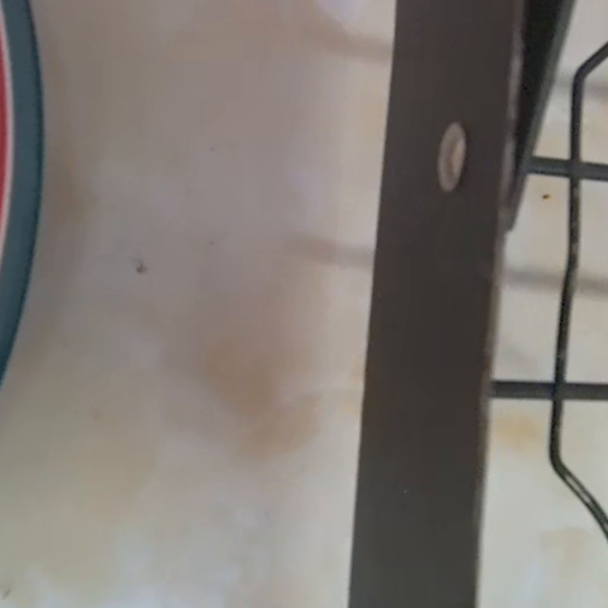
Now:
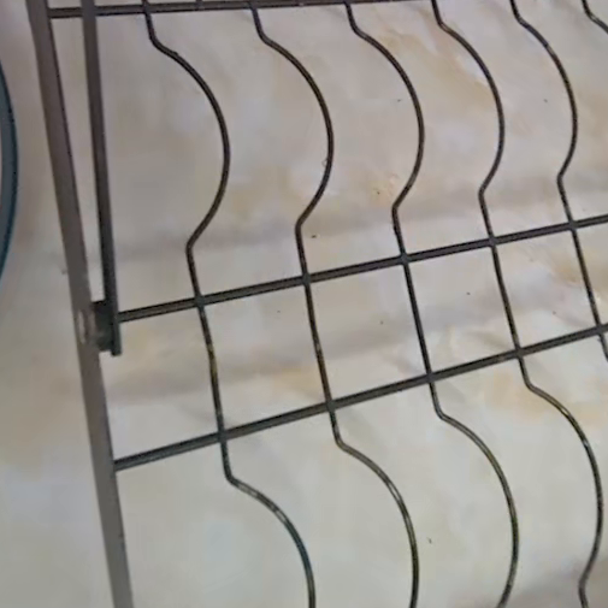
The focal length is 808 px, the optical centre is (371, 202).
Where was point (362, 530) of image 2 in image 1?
out of view
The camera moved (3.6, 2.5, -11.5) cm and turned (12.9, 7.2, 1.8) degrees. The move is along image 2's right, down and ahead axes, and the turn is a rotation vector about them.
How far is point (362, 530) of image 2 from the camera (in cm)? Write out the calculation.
In image 1: out of view, so can't triangulate
Estimated depth ≈ 25.7 cm
